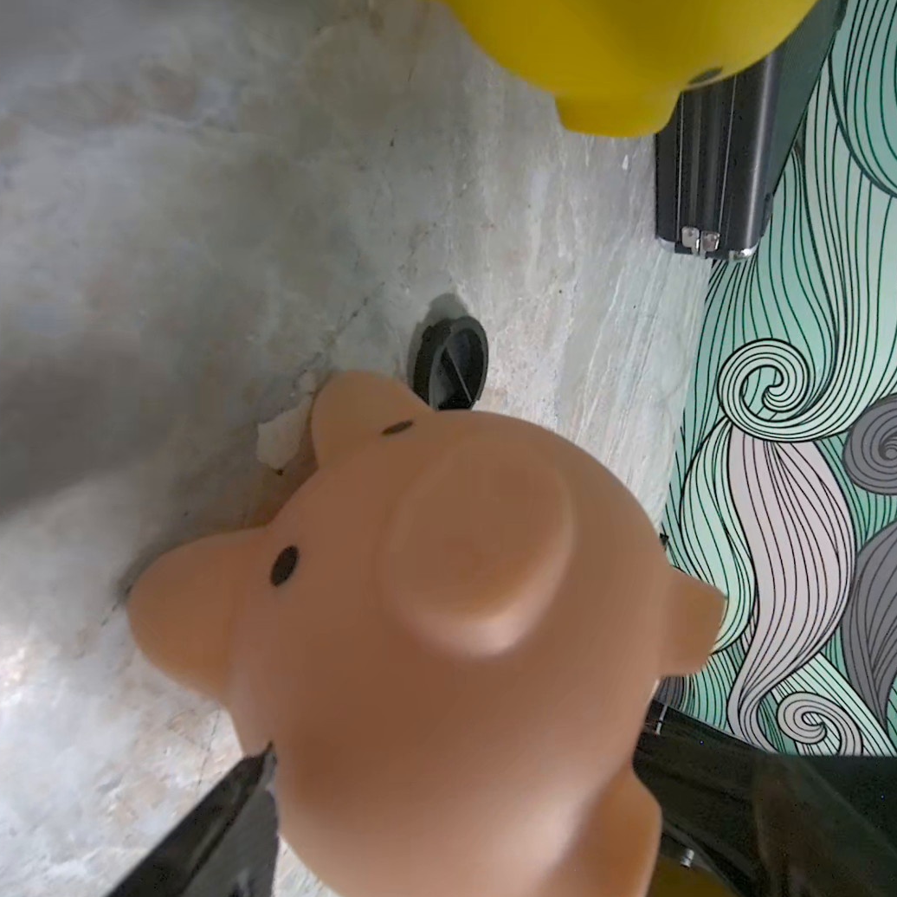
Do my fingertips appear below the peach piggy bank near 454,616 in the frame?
Yes

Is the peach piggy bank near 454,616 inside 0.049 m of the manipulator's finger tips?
Yes

